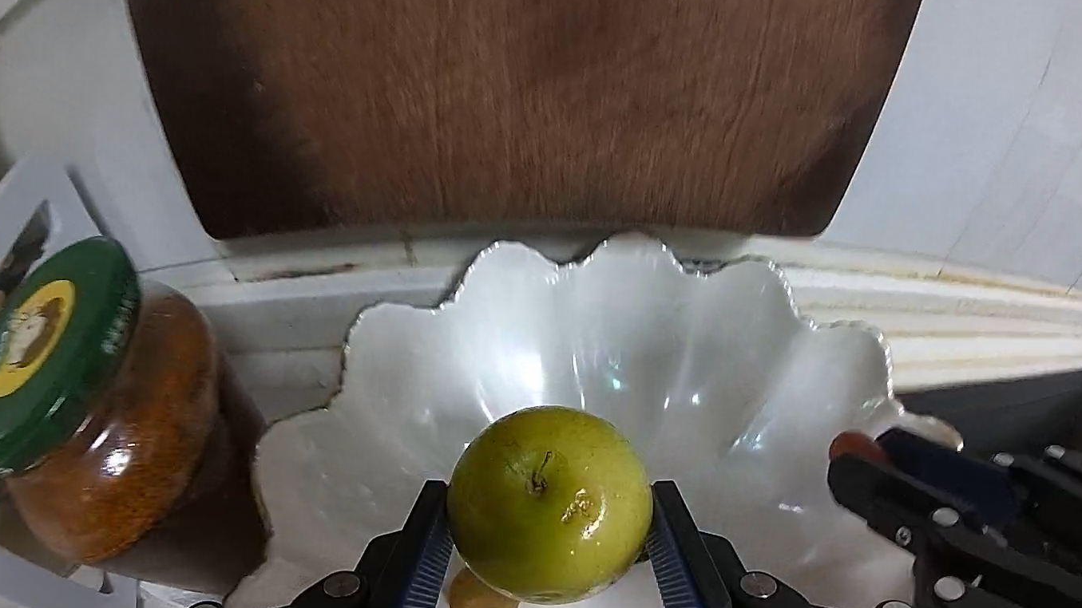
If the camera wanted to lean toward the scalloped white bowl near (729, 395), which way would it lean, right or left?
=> Right.
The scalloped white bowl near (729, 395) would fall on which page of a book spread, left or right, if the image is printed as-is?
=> Right.
